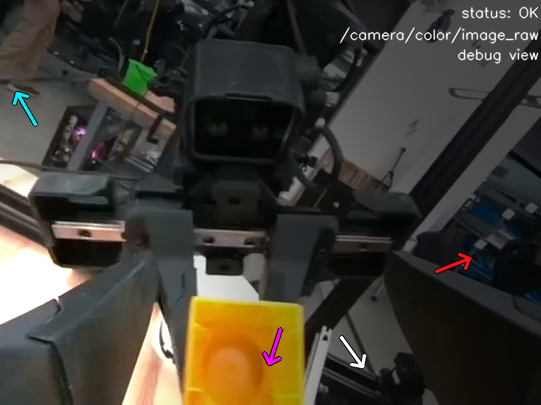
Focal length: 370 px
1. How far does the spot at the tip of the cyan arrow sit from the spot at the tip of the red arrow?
The straight-line distance between the spot at the tip of the red arrow and the spot at the tip of the cyan arrow is 502 centimeters.
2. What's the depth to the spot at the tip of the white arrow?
The spot at the tip of the white arrow is at a depth of 274 centimeters.
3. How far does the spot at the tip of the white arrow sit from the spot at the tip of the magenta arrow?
Straight-line distance, the spot at the tip of the magenta arrow to the spot at the tip of the white arrow: 297 centimeters.
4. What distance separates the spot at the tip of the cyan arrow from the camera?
The camera depth at the spot at the tip of the cyan arrow is 310 centimeters.
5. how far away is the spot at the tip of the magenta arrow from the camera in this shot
The spot at the tip of the magenta arrow is at a depth of 10 centimeters.
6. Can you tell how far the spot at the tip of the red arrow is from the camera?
The depth of the spot at the tip of the red arrow is 439 centimeters.
